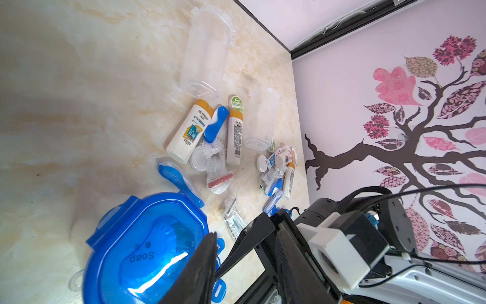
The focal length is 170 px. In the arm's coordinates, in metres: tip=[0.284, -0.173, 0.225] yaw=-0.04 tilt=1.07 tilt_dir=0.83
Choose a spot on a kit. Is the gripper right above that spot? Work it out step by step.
Kit: pixel (142, 256)
Where the gripper would land: (177, 226)
Gap right in the image ≈ -0.024 m
Gap up in the image ≈ -0.016 m
Image right, in the arm's axes = (cos(yaw), sin(yaw)) = (cos(-0.04), sin(-0.04)) = (0.999, -0.040)
Image up, in the arm's axes = (-sin(yaw), cos(yaw)) = (0.040, 0.999)
Move = gap right * image right + gap up * image up = -0.024 * (0.999, -0.040) + (-0.016) * (0.040, 0.999) = (-0.025, -0.015) m
Target = tip + move = (0.284, -0.173) + (-0.025, -0.015) = (0.259, -0.188) m
Distance to move = sqrt((-0.025)^2 + (-0.015)^2) = 0.029 m
Lined up (within 0.02 m)? 0.029 >= 0.02, so no
